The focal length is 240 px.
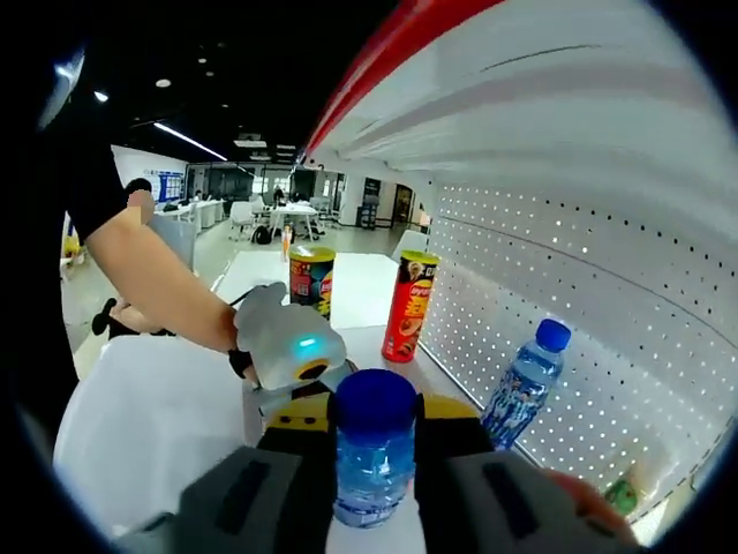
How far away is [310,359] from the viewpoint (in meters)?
0.159

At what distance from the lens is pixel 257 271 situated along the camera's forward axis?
128.2 cm

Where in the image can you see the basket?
(138,427)

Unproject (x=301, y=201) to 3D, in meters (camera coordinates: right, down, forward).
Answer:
(-2.247, -2.197, 6.500)

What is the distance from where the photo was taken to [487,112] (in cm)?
11.3

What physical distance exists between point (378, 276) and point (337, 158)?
1.112 metres

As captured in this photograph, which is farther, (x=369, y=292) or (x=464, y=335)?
(x=369, y=292)

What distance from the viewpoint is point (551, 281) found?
27.0cm

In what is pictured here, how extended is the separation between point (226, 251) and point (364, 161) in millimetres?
5098

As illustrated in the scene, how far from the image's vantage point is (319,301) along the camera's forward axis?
1.113 feet

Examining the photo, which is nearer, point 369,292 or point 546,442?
point 546,442

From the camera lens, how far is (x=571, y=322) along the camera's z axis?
238 mm

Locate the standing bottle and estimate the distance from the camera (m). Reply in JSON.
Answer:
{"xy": [525, 381], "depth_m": 0.209}

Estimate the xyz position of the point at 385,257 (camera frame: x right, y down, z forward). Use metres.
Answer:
(0.049, -0.162, 1.977)

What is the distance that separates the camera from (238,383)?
0.325 metres

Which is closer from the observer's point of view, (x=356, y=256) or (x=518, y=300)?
(x=518, y=300)

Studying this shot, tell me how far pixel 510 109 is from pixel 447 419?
6.19 inches

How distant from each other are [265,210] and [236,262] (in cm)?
473.4

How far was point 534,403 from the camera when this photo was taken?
0.657 feet
